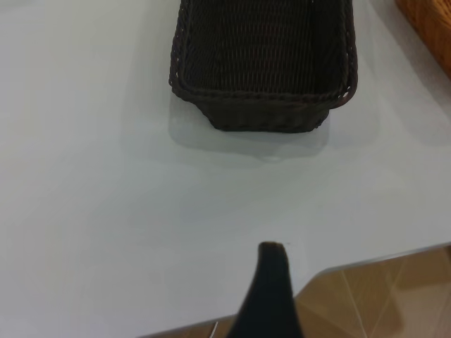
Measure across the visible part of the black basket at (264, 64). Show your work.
True size ≈ 19.6 cm
Opposite edges: (170, 66), (357, 66)
Apparent size = 357 − 170 = 187 px
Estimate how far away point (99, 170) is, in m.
0.527
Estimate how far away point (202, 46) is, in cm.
53.5
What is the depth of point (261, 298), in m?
0.094
